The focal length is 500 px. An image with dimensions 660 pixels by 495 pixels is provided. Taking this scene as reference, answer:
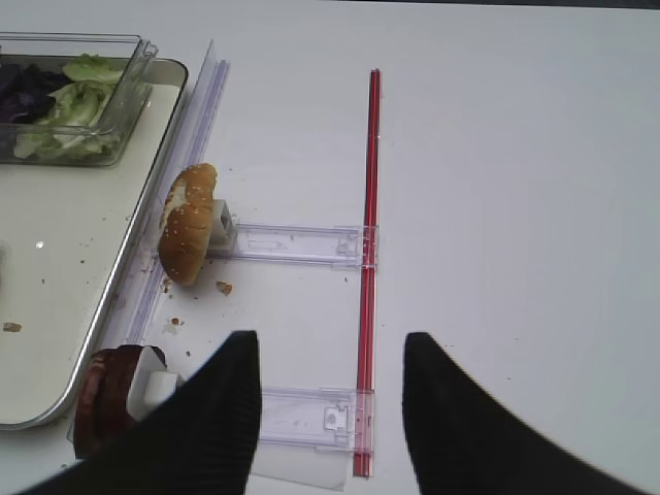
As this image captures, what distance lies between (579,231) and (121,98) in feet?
1.361

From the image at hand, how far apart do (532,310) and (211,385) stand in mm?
331

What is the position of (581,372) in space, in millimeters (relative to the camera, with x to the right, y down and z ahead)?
(169, 96, 346)

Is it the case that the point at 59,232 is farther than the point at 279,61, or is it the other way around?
the point at 279,61

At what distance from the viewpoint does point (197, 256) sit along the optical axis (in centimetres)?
34.4

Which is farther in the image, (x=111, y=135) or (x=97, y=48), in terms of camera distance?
(x=97, y=48)

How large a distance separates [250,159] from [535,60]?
0.331 metres

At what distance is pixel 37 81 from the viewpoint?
0.503m

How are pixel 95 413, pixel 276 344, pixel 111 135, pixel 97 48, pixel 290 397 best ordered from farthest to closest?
pixel 97 48
pixel 111 135
pixel 276 344
pixel 290 397
pixel 95 413

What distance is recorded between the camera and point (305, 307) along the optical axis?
0.375 m

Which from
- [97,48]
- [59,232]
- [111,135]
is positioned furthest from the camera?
[97,48]

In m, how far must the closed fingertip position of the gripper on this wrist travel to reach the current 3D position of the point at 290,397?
0.231

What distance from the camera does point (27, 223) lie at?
1.376 ft

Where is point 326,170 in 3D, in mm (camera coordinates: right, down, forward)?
(-6, -56, 457)

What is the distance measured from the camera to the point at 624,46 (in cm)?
56.4

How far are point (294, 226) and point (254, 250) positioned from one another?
1.55 inches

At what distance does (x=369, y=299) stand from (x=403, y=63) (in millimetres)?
294

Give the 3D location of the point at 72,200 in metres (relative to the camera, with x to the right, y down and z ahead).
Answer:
(-0.222, -0.027, 0.434)

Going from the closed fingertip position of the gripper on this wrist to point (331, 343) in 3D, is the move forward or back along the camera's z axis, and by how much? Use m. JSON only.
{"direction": "forward", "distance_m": 0.238}

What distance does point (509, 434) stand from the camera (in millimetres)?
76

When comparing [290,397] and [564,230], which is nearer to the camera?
[290,397]

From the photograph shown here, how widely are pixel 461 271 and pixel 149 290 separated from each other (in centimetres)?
24.0

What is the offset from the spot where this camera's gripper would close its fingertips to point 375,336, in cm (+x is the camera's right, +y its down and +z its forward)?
(3.1, 4.2, 24.1)

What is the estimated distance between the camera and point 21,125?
0.436m

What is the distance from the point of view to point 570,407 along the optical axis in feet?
1.088

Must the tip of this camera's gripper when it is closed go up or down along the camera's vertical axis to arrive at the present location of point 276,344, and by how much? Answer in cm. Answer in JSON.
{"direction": "down", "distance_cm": 4.7}

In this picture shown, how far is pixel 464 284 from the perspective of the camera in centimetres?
38.6
